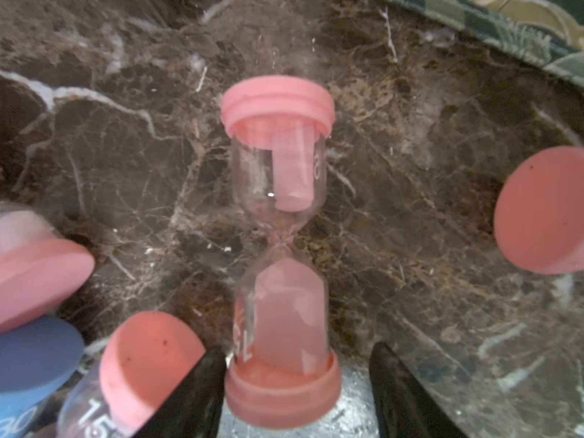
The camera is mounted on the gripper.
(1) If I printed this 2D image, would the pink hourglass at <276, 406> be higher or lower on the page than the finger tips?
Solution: lower
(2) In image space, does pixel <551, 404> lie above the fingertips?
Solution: no
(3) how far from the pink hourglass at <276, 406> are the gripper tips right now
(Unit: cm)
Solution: 2.2 cm
